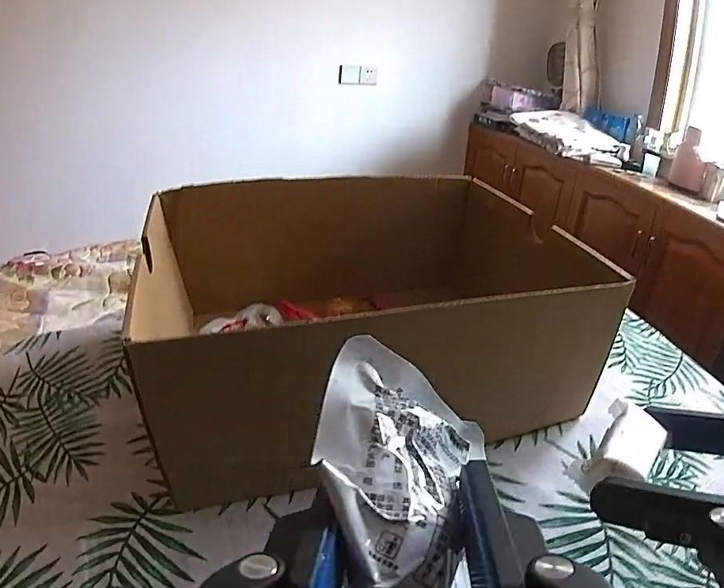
- the surface at (x=317, y=125) / the surface at (x=424, y=112) distance (cm): 50.0
- the surface at (x=233, y=484) depth value (cm): 25.1
- the surface at (x=317, y=125) z-depth (cm): 200.7
- the surface at (x=233, y=382) vs the surface at (x=424, y=112) closest: surface at (x=233, y=382)
- d_depth(the surface at (x=594, y=12), the surface at (x=491, y=220)) (cm): 125.2
